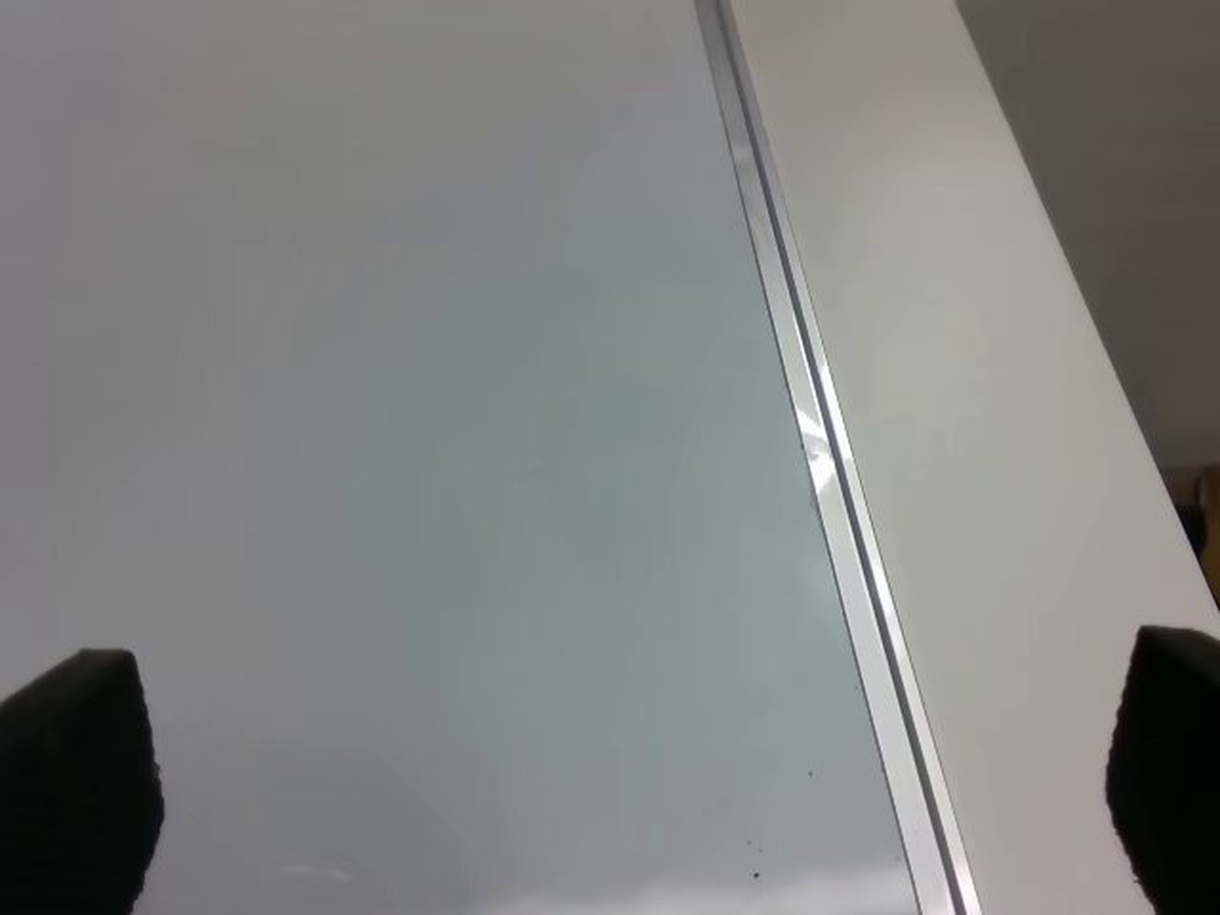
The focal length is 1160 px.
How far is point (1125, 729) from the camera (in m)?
0.12
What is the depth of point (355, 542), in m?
0.41
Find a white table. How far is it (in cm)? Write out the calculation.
Pixel: (992, 382)
Opposite edges: (848, 483), (1129, 405)
Span in pixels = √((1129 − 848)² + (483 − 405)²) = 292 px
Physical span ≈ 11.8 cm
Depth = focal length × physical span ÷ span in pixels = 1160 × 11.8 ÷ 292 = 46.9 cm
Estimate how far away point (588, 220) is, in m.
0.52
